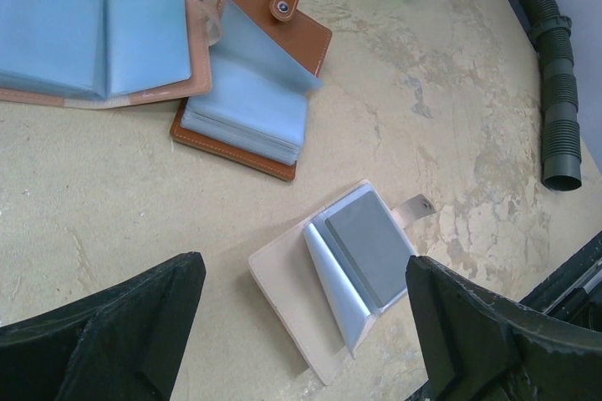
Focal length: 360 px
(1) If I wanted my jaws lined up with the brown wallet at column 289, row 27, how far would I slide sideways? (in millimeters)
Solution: left: 22 millimeters
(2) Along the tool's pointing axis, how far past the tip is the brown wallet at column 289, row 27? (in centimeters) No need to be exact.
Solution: around 25 centimeters
